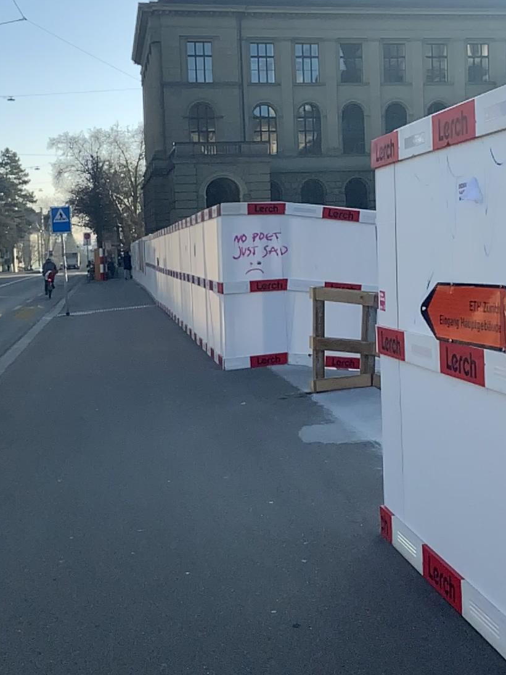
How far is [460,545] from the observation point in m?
4.24

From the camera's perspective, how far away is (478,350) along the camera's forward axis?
3780 mm

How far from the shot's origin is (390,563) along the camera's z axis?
4.75 meters

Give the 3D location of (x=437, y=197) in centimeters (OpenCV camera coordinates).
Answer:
(84, -63, 440)

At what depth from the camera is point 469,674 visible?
3531 mm

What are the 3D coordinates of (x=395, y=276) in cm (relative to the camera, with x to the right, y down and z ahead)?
(70, -30, 477)

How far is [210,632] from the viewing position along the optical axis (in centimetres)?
406

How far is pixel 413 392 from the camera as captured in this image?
4731mm

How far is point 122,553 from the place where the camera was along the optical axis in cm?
500

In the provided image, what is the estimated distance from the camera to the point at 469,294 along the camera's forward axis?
3.82 m

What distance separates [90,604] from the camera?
442 centimetres
